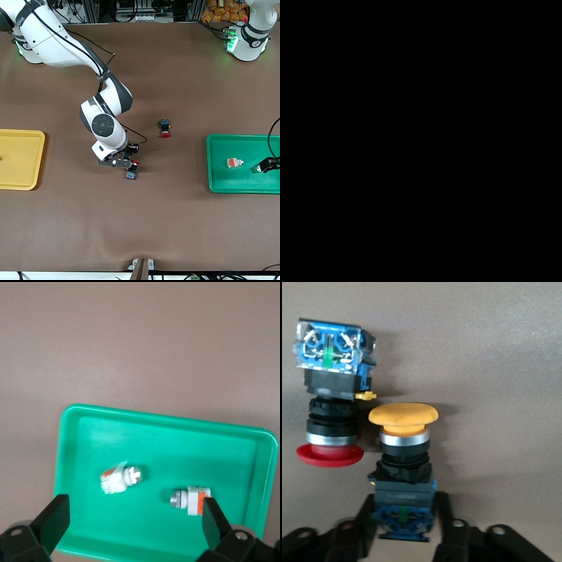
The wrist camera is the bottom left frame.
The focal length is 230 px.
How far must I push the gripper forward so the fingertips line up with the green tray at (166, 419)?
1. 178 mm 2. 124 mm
1
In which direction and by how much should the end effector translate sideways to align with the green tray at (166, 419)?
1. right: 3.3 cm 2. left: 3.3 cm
1
